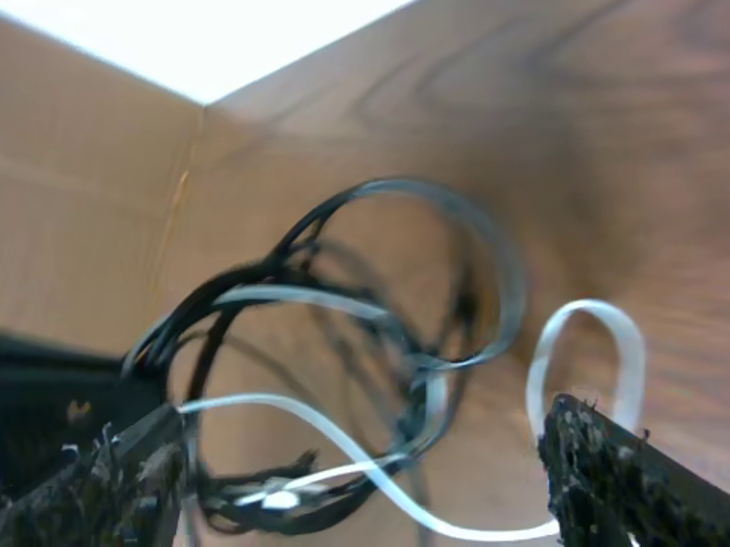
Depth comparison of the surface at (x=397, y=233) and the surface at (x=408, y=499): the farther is the surface at (x=397, y=233).
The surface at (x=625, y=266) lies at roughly 26 cm from the camera.
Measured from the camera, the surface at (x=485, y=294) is 33 cm away.
